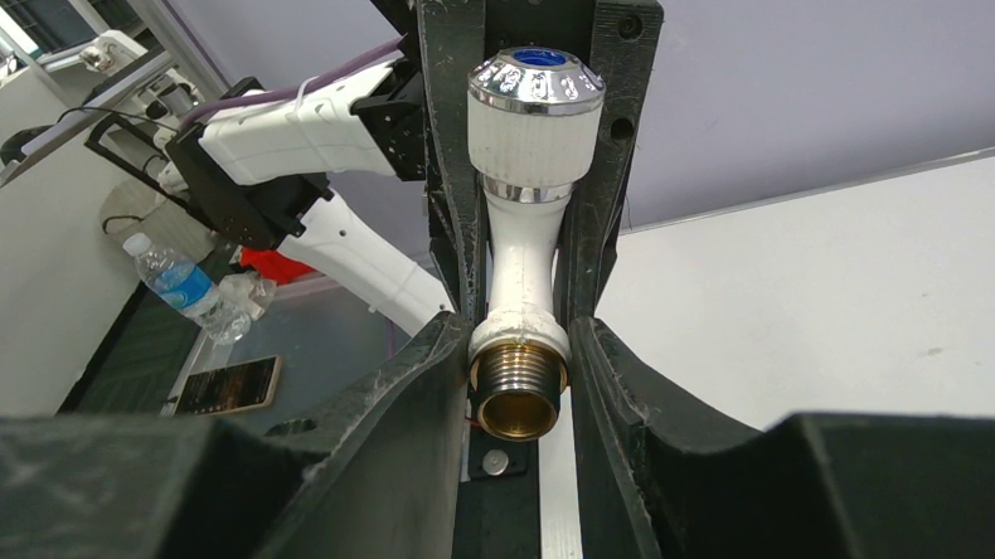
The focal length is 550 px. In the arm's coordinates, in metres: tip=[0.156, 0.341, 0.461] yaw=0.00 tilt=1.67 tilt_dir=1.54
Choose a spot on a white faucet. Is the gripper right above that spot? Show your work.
White faucet: pixel (525, 238)
Going straight down, the gripper lands at: (520, 320)
Error right in the picture ≈ 0.003 m
Error up in the picture ≈ 0.029 m
Picture right, in the arm's axes = (cos(yaw), sin(yaw)) = (cos(0.00), sin(0.00)) = (1.000, 0.000)
Picture up, in the arm's axes = (-sin(yaw), cos(yaw)) = (0.000, 1.000)
Move = error right × picture right + error up × picture up = 0.003 × (1.000, 0.000) + 0.029 × (0.000, 1.000) = (0.003, 0.029) m
Target = tip + move = (0.156, 0.341) + (0.003, 0.029) = (0.159, 0.370) m
Length of the move = √(0.003² + 0.029²) = 0.029 m
Lined up (within 0.02 m)? 0.029 ≥ 0.02, so no
